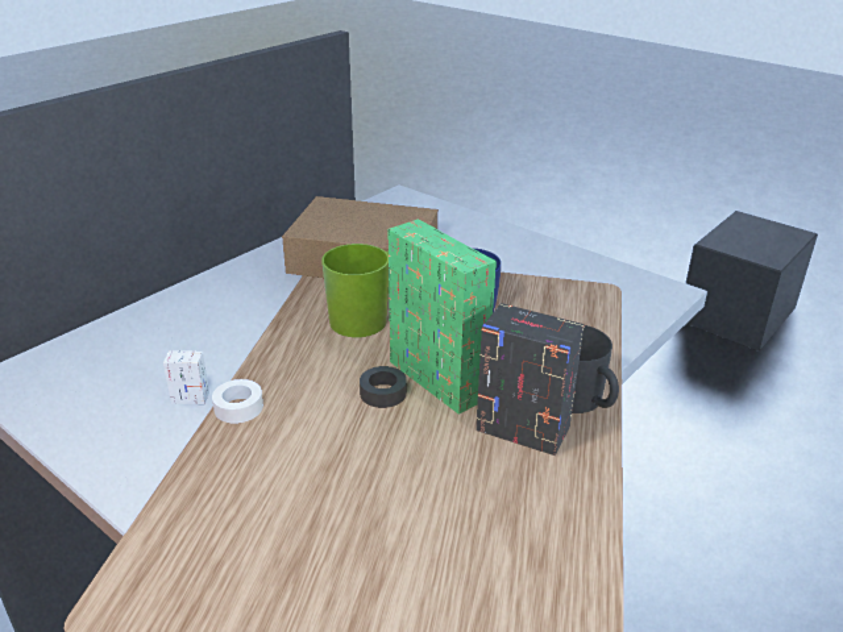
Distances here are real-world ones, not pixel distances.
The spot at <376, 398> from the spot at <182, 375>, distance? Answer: 21.1 centimeters
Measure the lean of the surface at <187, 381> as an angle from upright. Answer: 0°
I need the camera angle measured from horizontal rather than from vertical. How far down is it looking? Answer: 32°
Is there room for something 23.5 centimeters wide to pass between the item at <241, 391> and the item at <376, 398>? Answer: Nope
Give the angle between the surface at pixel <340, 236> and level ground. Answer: 2°
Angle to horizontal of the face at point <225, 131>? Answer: 90°
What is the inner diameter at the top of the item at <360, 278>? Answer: 7.8 centimeters
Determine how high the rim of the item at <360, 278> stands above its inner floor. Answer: 8.9 centimeters
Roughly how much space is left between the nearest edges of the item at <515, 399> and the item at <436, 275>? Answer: 1.0 centimeters
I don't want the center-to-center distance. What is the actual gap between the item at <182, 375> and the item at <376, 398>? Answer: 17.0 centimeters
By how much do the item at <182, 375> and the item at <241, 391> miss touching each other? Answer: 1.3 centimeters
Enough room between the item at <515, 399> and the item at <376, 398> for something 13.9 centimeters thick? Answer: Nope
